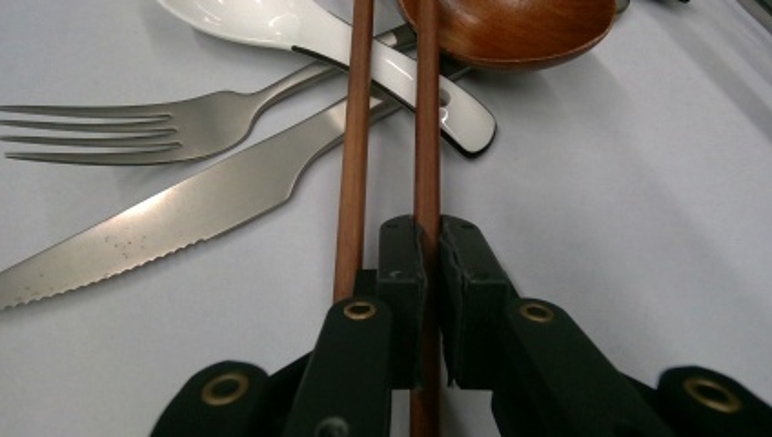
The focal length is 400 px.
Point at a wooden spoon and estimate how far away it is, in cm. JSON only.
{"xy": [523, 35], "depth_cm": 11.5}
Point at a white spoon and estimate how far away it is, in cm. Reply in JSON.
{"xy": [284, 24], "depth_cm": 12.9}
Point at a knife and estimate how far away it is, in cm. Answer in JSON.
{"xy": [244, 186], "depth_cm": 11.8}
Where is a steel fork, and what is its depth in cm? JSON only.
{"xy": [186, 130], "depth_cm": 12.5}
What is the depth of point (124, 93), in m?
0.135
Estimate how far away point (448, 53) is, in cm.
10.8
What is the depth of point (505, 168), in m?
0.122
